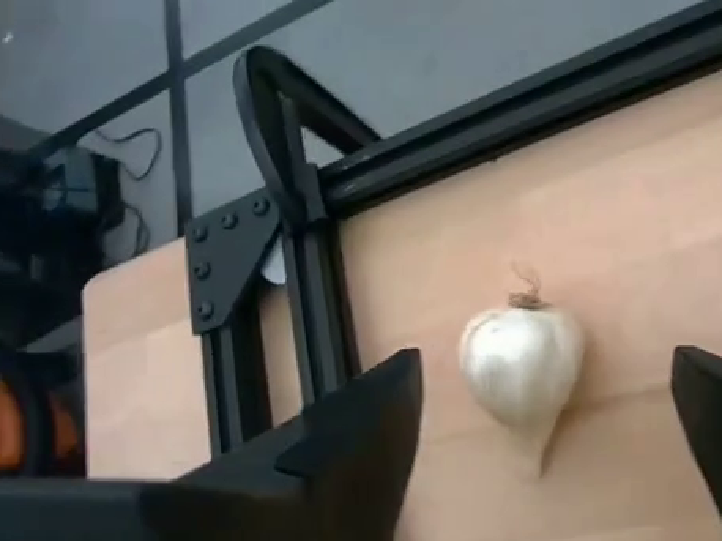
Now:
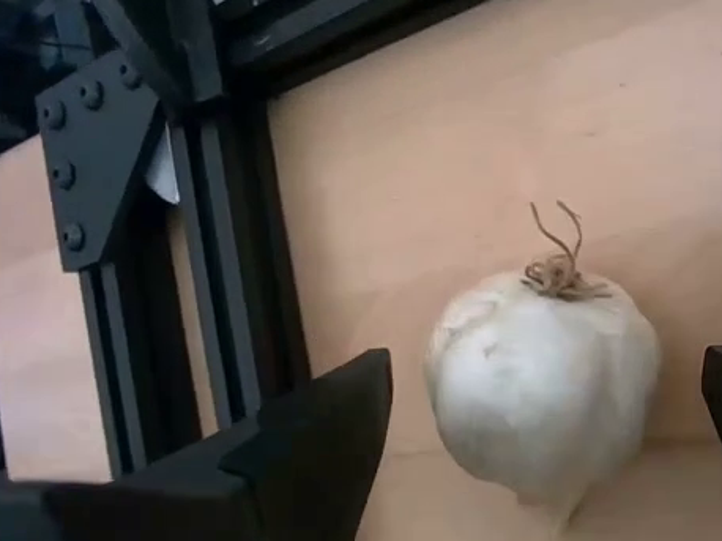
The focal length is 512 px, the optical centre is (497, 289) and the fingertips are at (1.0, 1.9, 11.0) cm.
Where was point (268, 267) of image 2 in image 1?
[342, 324]
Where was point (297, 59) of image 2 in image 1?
[367, 197]
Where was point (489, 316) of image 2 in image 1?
[492, 319]
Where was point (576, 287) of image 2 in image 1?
[537, 303]
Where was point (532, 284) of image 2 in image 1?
[512, 303]
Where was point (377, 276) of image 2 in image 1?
[414, 324]
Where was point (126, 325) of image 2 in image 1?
[236, 371]
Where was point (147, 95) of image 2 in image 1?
[271, 219]
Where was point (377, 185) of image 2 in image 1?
[413, 269]
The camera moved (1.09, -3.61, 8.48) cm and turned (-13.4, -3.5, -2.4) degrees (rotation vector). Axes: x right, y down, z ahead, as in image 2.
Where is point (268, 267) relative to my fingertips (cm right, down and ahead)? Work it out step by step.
Match in image 1: (342, 324)
Lens distortion: small
Corrected for the turn = (342, 324) rotated by (13.4, 3.5, 2.4) degrees = (375, 198)
Parallax in x = 375 - 268 = 107 px
Pixels from centre = 375 - 497 = -122 px
Depth = (focal length * move right - pixels from centre * move ahead) / parallax = (512 * 1.09 - (-122) * 8.48) / 107 = (558.08 - (-1034.56)) / 107 = 1592.64 / 107 = 14.9 cm
Right of the camera = (x - centre x) * depth / focal length = (268 - 497) * 14.9 / 512 = -6.7 cm
Down from the camera = (y - centre y) * depth / focal length = (267 - 289) * 14.9 / 512 = -0.6 cm
From the fingertips = (right, down, depth) - fingertips = (-6.7, -0.6, 14.9) - (1.0, 1.9, 11.0) = (-7.7, -2.5, 3.9) cm
Between the fingers? no
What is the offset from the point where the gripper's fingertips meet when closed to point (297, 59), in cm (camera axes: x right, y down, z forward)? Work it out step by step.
Match in image 1: (367, 197)
Lens distortion: small
Corrected for the turn = (367, 197) rotated by (13.4, 3.5, 2.4) degrees = (398, 63)
Parallax in x = 398 - 297 = 101 px
Pixels from centre = 398 - 497 = -99 px
Depth = (focal length * move right - pixels from centre * move ahead) / parallax = (512 * 1.09 - (-99) * 8.48) / 101 = (558.08 - (-839.52)) / 101 = 1397.6 / 101 = 13.8 cm
Right of the camera = (x - centre x) * depth / focal length = (297 - 497) * 13.8 / 512 = -5.4 cm
Down from the camera = (y - centre y) * depth / focal length = (59 - 289) * 13.8 / 512 = -6.2 cm
From the fingertips = (right, down, depth) - fingertips = (-5.4, -6.2, 13.8) - (1.0, 1.9, 11.0) = (-6.4, -8.1, 2.8) cm
Between the fingers? no
